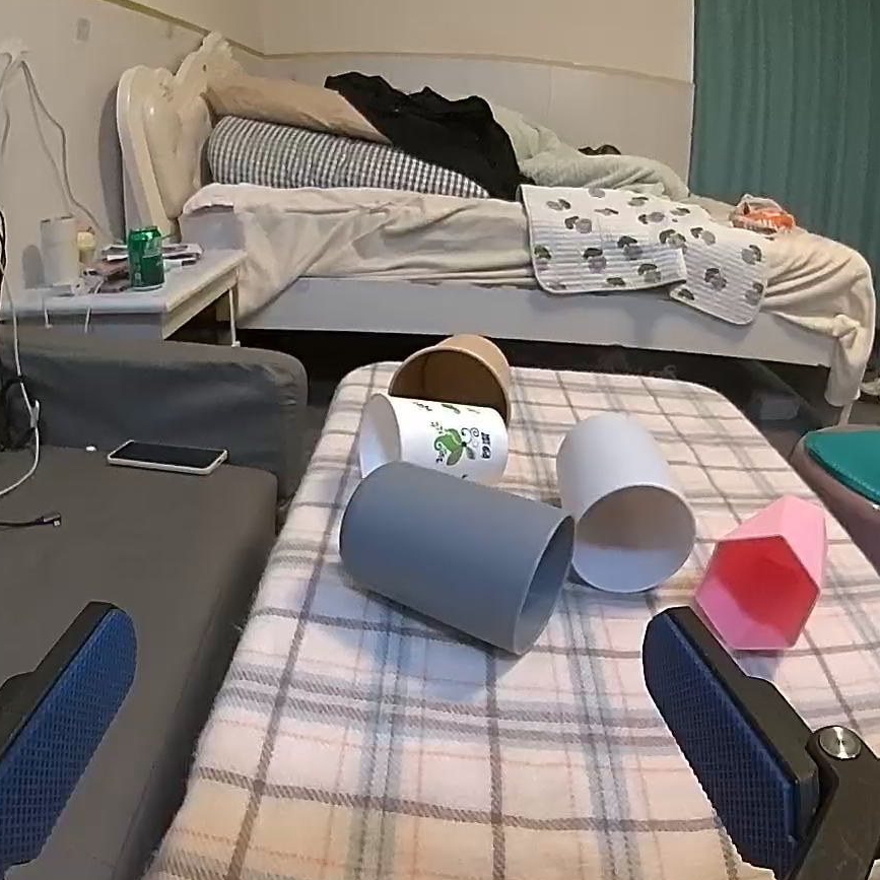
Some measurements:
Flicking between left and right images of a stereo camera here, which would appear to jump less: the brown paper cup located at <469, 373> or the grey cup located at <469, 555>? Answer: the brown paper cup
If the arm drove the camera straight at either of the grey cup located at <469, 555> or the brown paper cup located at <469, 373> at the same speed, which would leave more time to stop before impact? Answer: the brown paper cup
